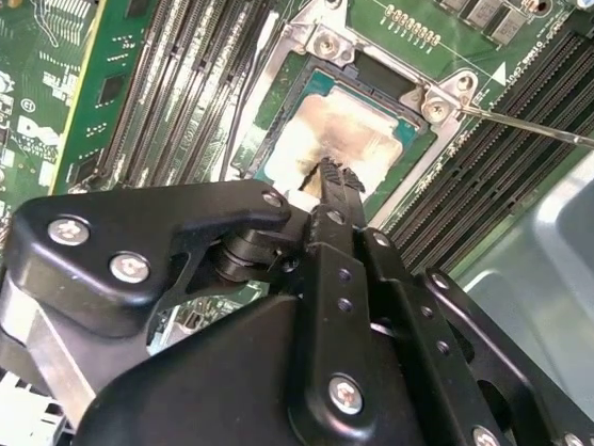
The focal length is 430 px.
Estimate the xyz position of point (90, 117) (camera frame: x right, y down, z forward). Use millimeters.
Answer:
(-67, -34, 135)

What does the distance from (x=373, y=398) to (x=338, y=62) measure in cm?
11.5

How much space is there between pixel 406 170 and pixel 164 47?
0.333ft

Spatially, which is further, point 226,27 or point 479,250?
point 479,250

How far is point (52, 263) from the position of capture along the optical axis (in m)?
0.063

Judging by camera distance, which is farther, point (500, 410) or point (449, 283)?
point (449, 283)

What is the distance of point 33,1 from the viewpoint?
138mm

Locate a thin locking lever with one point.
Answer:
(531, 127)

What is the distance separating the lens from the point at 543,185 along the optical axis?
174 mm

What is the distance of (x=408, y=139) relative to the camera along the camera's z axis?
0.518 feet

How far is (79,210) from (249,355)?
39 millimetres

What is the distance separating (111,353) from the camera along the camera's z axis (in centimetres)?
6.6

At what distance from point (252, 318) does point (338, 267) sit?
0.025 meters

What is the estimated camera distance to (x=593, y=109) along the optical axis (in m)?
0.154

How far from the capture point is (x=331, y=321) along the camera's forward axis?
0.076 meters

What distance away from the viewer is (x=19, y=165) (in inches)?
6.91

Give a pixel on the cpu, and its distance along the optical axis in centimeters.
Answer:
[347, 130], 15.5 centimeters

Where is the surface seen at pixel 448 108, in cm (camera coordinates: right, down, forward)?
(5.5, -4.1, 15.1)

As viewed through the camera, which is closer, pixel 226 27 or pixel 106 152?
pixel 226 27
